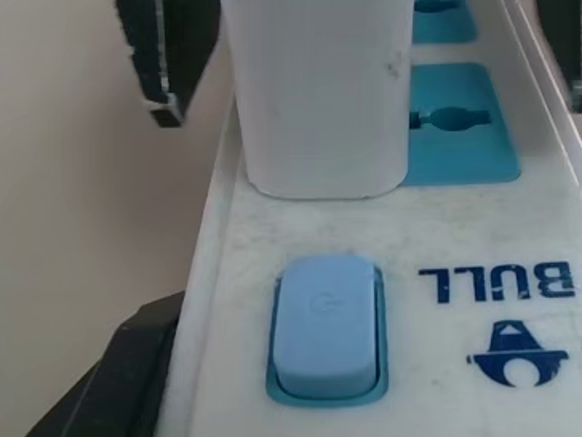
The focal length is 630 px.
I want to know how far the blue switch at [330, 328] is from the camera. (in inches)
2.7
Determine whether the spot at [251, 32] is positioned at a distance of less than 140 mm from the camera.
Yes.
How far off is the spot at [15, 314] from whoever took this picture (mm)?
127
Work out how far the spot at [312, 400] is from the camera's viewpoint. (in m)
0.065
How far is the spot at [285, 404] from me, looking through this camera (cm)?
6.5
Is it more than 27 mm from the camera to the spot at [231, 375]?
Yes.
